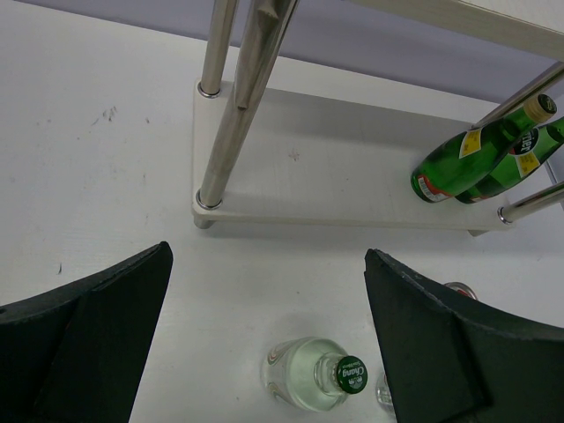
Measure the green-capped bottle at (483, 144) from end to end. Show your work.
Actual size ≈ 18.4 cm
Endpoints: (418, 194), (547, 97)
Size in the image = √((547 - 418)² + (194 - 97)²) = 161 px
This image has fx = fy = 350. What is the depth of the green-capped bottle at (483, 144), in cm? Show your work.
Distance = focal length · actual size / size in the image = 350 · 18.4 / 161 = 40.0 cm
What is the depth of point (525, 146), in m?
0.421
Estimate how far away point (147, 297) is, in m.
0.125
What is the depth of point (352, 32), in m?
0.583
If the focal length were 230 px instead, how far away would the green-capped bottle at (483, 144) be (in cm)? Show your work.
Distance = focal length · actual size / size in the image = 230 · 18.4 / 161 = 26.3 cm
